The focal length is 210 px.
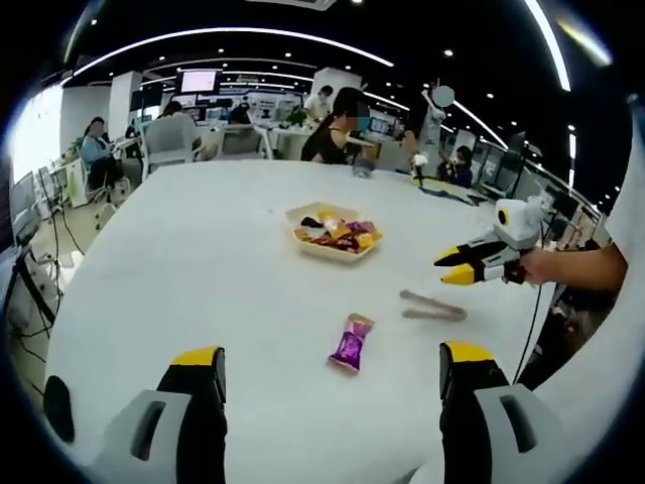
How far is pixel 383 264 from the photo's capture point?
419mm

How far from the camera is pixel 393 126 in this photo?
15.700 ft

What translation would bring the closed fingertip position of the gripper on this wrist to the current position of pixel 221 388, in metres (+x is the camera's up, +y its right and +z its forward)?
(-0.014, -0.046, -0.051)

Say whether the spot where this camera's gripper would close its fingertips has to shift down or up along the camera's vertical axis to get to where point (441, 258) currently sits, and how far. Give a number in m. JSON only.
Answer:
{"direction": "up", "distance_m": 0.033}

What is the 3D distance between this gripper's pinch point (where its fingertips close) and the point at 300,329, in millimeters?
155

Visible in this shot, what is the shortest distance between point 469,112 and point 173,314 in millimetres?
6083

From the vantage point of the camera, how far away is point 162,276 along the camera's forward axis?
27.3 cm

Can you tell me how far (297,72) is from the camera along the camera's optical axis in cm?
439.8

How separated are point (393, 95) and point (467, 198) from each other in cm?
489.2

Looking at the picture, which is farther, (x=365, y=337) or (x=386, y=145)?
(x=386, y=145)

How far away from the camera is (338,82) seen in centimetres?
422.0

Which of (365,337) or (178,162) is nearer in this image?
(365,337)

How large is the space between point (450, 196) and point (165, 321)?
1.375 m

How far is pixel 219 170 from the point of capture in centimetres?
74.6

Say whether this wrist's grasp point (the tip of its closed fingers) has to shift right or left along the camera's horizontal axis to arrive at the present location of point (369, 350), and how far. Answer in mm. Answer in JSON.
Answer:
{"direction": "right", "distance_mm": 56}

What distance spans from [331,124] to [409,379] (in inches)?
46.16

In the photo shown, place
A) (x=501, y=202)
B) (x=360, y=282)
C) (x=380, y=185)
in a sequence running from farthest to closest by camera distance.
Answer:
(x=380, y=185) → (x=360, y=282) → (x=501, y=202)

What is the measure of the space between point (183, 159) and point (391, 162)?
406.8 centimetres

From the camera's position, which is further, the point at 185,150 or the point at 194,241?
the point at 185,150

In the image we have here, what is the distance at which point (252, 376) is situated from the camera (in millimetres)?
196

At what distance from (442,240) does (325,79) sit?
5.546m

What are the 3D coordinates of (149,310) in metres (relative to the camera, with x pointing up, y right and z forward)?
(-0.090, -0.258, 0.218)

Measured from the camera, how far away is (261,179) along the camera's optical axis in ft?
2.335

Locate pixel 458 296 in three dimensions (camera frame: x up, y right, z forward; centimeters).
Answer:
(-10.0, 26.5, 37.1)

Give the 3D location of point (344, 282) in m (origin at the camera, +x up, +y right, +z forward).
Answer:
(-0.059, 0.026, 0.356)

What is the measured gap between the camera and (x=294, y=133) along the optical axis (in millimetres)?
2557

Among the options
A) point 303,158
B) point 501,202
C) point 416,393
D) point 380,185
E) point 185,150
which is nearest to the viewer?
point 416,393
